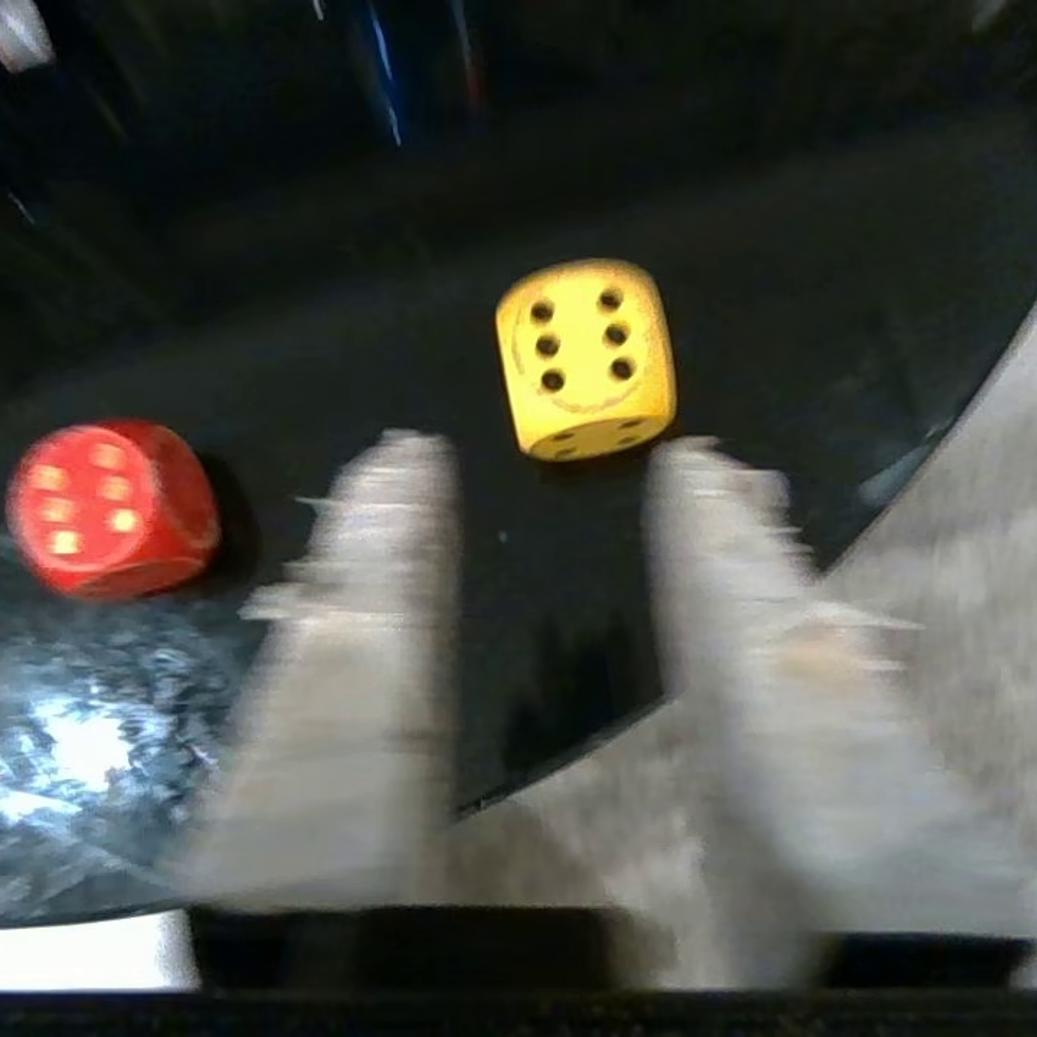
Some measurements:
Tell me the distance between the yellow die seen at x=585, y=362 and the red die seen at x=113, y=507. Measure in cm. No need to be exact.
16 cm
Would you say the yellow die seen at x=585, y=362 is wider than 7 cm? True or false?
false
